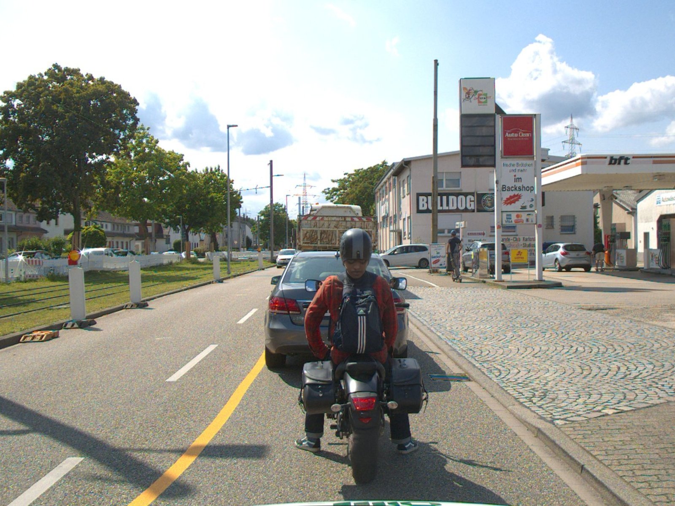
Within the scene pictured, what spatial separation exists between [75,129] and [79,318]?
1066 inches

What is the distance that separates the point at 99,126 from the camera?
4212cm

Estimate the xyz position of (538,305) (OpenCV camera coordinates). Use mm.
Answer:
(4873, 1209, 16475)

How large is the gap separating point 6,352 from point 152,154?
167 ft

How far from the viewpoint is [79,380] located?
830 centimetres

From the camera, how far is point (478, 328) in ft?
40.9

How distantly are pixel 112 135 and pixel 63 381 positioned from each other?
35583mm

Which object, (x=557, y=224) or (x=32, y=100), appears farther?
(x=557, y=224)

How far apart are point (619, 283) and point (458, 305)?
11.1 metres

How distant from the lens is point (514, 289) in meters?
22.1

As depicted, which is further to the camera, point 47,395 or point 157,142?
point 157,142

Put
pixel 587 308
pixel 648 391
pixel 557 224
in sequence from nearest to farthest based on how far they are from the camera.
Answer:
pixel 648 391, pixel 587 308, pixel 557 224

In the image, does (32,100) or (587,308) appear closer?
(587,308)

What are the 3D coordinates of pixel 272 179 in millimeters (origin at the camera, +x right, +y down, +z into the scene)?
(-6671, -7207, 69948)

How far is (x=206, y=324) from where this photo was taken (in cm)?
1378

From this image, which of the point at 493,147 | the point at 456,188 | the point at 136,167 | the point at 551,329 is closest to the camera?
the point at 551,329

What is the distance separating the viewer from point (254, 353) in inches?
398

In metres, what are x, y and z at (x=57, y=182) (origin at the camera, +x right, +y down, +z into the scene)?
(-15.46, -3.72, 37.84)

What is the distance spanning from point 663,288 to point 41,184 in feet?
102

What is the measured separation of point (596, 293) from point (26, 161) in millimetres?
32236

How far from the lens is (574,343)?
10163mm

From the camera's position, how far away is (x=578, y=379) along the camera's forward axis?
7681 mm

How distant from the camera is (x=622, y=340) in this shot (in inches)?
403
